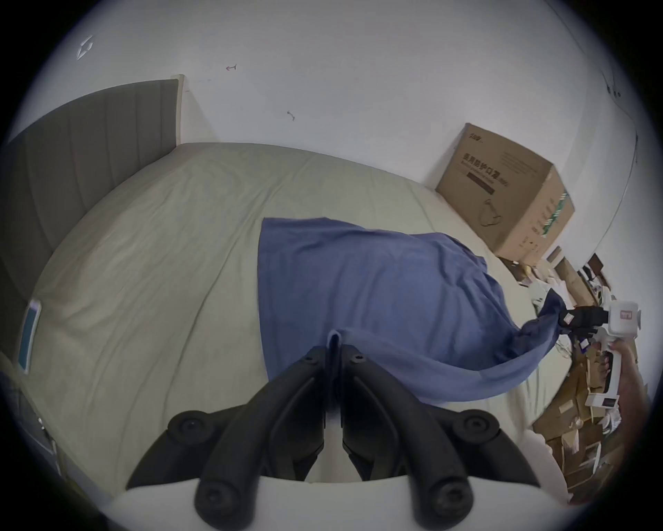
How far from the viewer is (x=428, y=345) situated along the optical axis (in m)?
0.272

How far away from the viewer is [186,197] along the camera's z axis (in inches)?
14.82

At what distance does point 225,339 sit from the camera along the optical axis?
207mm

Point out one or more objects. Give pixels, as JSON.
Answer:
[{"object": "grey headboard", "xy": [89, 143]}]

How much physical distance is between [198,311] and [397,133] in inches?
42.76

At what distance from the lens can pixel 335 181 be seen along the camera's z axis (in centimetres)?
62.8

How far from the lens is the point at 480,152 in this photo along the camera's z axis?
2.321 feet

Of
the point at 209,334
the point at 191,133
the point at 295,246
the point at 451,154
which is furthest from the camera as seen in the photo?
the point at 451,154

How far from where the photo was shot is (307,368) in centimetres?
8.4

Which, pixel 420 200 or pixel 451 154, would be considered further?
pixel 451 154

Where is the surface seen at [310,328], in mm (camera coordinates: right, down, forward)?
(-28, 81, 248)

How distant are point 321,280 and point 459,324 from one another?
275mm

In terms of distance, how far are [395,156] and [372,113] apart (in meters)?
0.263

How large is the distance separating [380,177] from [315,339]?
2.652 ft

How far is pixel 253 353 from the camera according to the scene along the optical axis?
20.6 centimetres

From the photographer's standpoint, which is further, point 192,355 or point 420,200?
point 420,200

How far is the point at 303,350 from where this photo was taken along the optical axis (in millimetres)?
224

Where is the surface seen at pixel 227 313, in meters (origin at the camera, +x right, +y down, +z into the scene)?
(-0.137, 0.062, 0.231)
